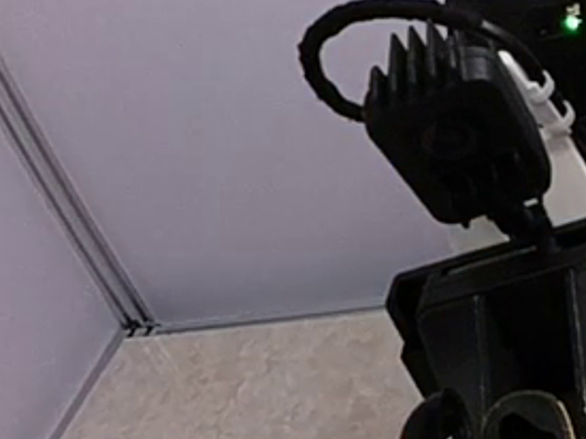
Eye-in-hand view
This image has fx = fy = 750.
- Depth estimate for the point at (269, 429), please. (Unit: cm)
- Depth: 68.7 cm.
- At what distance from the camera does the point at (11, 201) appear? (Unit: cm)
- Depth: 86.5 cm.
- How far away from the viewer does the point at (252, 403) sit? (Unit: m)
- The point at (252, 403) sits about 0.729 m away.
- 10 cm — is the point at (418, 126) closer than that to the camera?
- No.
